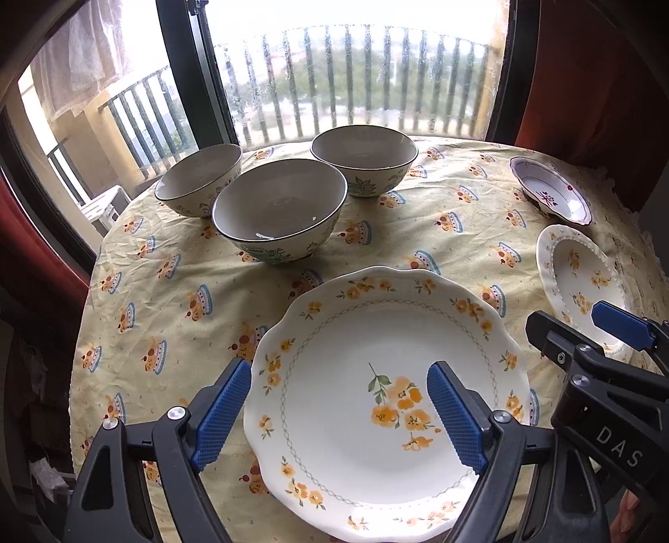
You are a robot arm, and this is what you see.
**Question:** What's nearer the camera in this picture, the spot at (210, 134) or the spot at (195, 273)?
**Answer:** The spot at (195, 273).

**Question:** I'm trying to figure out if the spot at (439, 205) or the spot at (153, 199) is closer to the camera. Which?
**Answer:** The spot at (439, 205).

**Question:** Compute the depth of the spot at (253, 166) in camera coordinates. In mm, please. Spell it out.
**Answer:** Three hundred seventy-seven millimetres.

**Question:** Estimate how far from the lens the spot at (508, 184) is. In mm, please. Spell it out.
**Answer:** Three hundred thirty-eight millimetres.

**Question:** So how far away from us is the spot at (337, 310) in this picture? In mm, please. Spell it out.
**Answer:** Two hundred nine millimetres.

